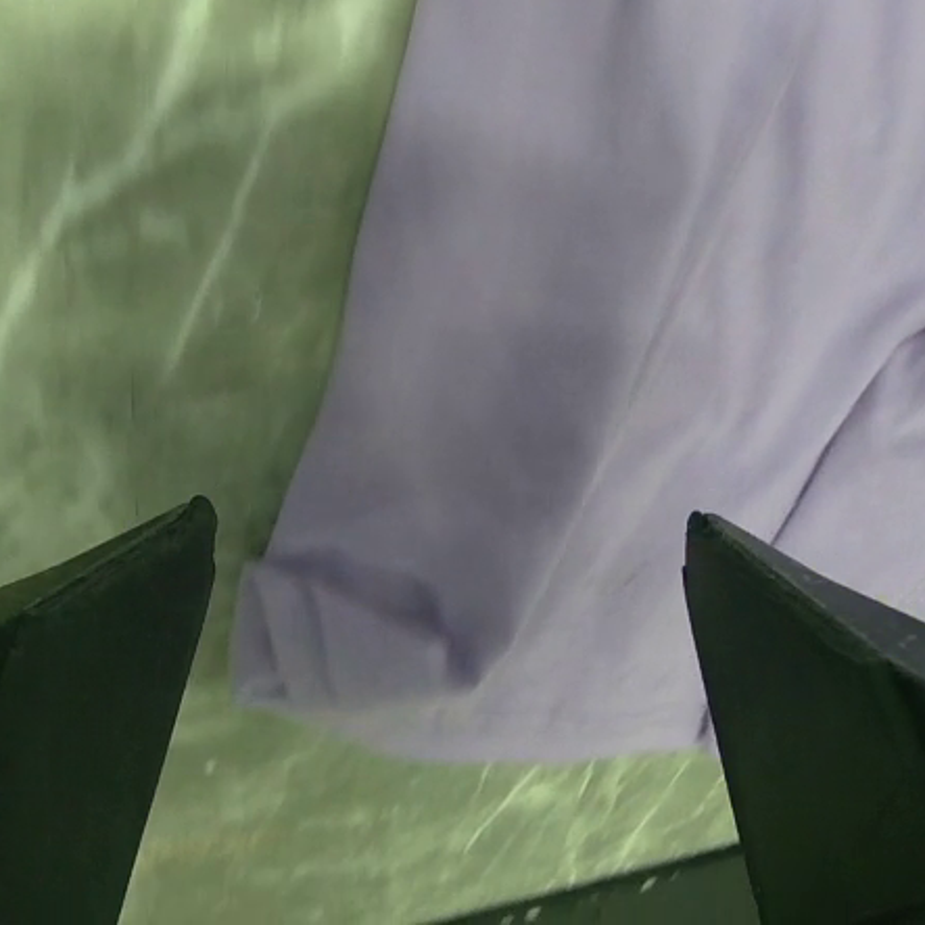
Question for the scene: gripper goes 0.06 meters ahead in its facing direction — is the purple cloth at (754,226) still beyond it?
yes
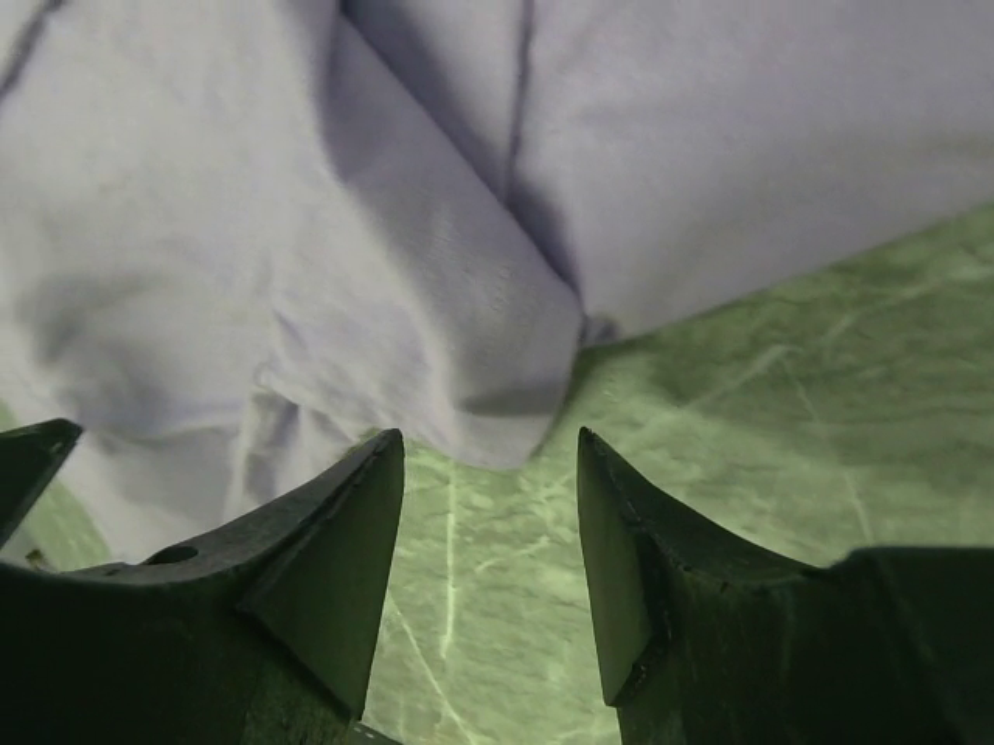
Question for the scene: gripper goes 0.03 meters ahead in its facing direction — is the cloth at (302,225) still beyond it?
yes
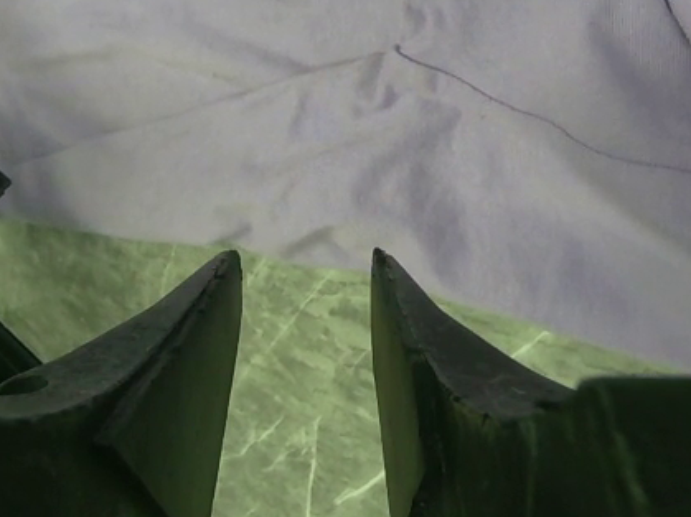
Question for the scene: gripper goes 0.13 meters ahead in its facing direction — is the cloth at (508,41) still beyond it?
no
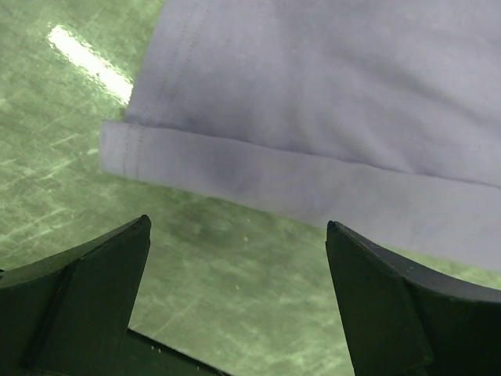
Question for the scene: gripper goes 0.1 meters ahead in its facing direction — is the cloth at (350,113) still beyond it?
no
